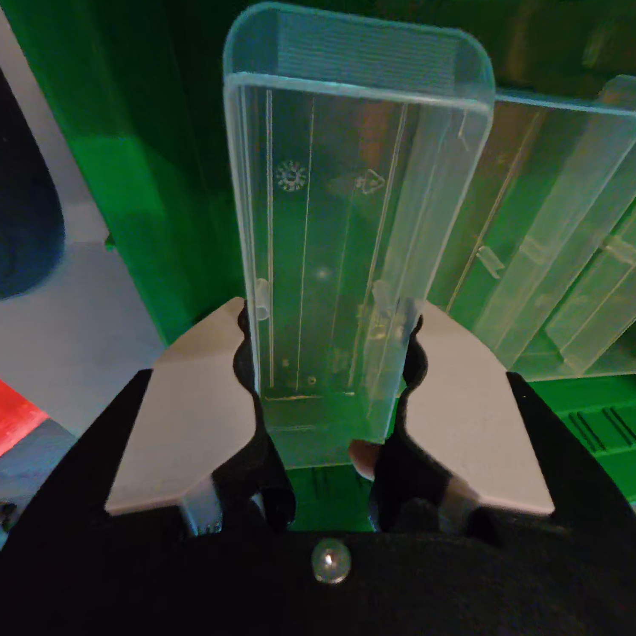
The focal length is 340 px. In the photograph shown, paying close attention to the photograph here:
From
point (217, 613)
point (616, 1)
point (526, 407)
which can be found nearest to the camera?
point (217, 613)

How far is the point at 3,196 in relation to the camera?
0.119 metres

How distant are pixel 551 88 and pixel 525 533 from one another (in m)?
0.156

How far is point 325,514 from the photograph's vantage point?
0.177 meters

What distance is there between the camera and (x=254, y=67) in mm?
64

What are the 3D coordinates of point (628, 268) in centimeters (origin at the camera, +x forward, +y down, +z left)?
(17.1, -2.5, -16.0)

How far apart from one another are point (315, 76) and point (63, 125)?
5.7 cm

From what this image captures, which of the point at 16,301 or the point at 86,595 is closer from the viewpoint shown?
the point at 86,595

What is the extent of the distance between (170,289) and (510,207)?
145 mm

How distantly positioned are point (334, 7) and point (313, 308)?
9.2 centimetres

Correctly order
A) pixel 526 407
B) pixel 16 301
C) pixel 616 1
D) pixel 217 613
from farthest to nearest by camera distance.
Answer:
pixel 16 301, pixel 616 1, pixel 526 407, pixel 217 613

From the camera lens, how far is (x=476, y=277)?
0.176 meters

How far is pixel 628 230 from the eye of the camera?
0.552ft

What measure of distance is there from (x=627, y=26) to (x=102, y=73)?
0.558 ft

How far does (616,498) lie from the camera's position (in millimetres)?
59

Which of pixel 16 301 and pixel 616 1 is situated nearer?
pixel 616 1

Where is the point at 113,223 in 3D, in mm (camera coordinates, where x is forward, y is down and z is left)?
(94, -25, 54)

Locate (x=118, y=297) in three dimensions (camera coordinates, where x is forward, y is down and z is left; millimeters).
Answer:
(172, -10, 97)

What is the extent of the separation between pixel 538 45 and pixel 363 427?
0.519ft

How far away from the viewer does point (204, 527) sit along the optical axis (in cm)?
6.7

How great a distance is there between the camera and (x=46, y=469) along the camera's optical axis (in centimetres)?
159.0

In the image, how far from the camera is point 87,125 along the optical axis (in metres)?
0.079
